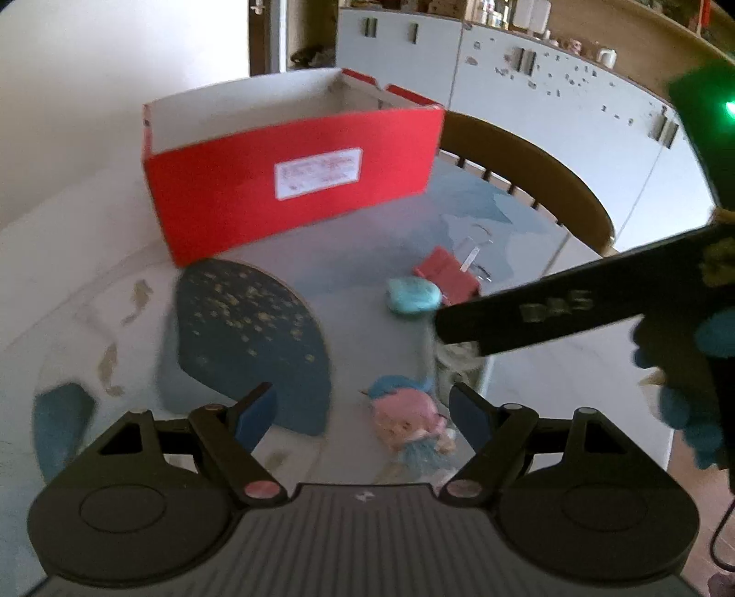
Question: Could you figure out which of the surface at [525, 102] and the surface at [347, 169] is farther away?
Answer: The surface at [525, 102].

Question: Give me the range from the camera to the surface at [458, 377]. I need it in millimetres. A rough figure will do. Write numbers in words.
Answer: Two hundred eight millimetres.

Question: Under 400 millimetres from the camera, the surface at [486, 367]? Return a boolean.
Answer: True

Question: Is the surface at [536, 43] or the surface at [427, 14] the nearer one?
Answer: The surface at [536, 43].

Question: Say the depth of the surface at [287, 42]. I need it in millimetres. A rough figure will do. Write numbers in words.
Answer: Two thousand two hundred thirty-six millimetres.

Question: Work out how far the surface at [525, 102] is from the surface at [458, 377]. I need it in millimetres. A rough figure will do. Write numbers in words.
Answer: One thousand eight hundred fifty millimetres.

